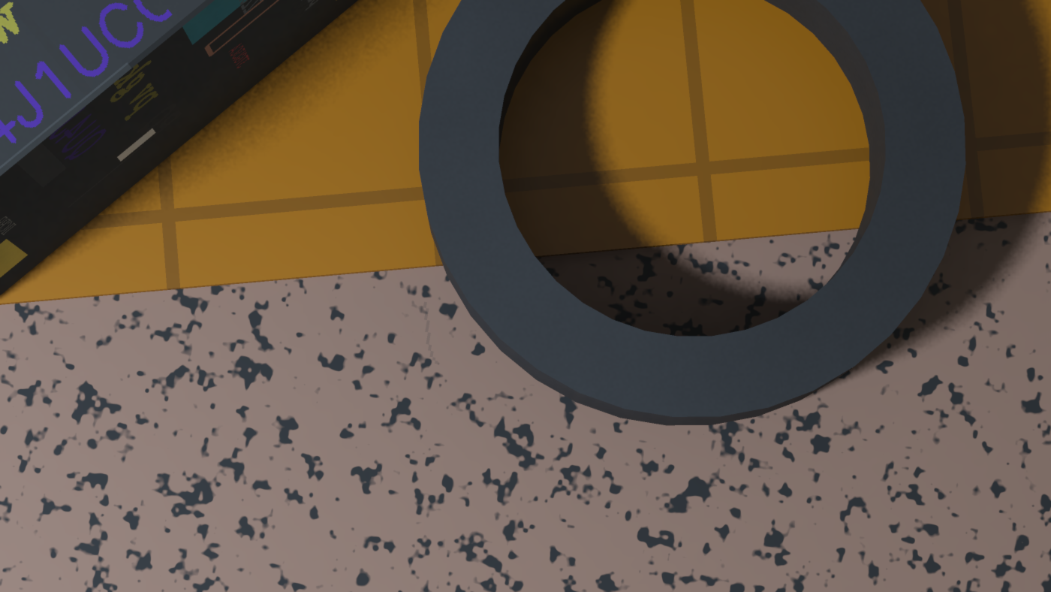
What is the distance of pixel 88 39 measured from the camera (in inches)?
19.15

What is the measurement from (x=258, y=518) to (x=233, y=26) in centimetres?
10.5

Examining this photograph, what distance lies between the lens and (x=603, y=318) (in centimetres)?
53.7

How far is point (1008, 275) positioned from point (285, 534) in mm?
156

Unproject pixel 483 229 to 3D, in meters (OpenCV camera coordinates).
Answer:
(-0.008, -0.013, 0.539)

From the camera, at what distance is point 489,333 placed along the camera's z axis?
0.550m

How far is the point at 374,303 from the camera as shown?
22.19 inches

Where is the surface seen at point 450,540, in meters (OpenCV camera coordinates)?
(-0.015, 0.049, 0.558)

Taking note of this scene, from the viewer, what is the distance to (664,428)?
0.561 metres

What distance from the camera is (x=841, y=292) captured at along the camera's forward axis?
538 mm

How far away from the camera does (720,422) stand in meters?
0.555

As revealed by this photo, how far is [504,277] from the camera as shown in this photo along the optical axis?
1.765ft

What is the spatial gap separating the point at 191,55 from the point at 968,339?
0.558ft

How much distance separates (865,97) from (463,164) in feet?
0.274

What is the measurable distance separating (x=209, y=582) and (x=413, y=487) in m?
0.045

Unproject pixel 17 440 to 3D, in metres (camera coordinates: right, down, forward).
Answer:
(-0.103, 0.029, 0.560)

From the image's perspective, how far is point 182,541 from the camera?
21.96 inches

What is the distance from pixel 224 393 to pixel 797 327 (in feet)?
0.385
